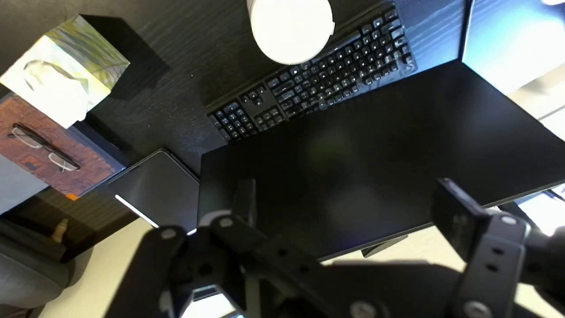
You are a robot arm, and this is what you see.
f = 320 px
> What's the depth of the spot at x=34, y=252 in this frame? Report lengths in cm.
Around 123.1 centimetres.
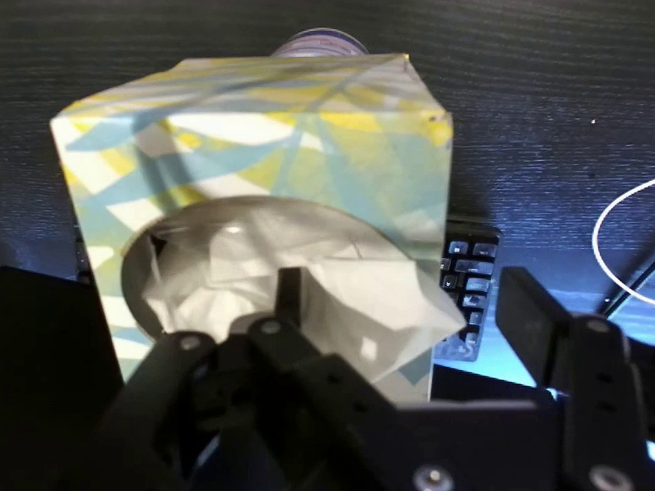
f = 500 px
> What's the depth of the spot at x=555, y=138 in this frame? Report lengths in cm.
Around 47.2 centimetres.
